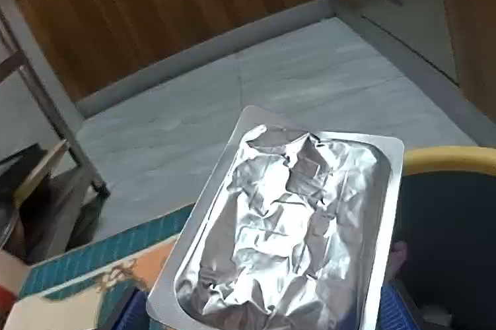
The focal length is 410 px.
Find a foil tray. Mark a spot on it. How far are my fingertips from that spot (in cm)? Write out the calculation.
Where the fingertips would meet: at (270, 301), depth: about 12.9 cm
Foil tray: at (285, 242), depth: about 12.2 cm
Ahead = object depth - fingertip depth = 12.2 - 12.9 = -0.7 cm
Right of the fingertips: about 0.5 cm
Down from the fingertips: about -2.1 cm
Total distance = sqrt(ahead^2 + right^2 + down^2) = sqrt((-0.7)^2 + 0.5^2 + (-2.1)^2) = 2.3 cm
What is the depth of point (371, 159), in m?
0.140
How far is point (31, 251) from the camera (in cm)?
73.6
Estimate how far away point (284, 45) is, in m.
1.495
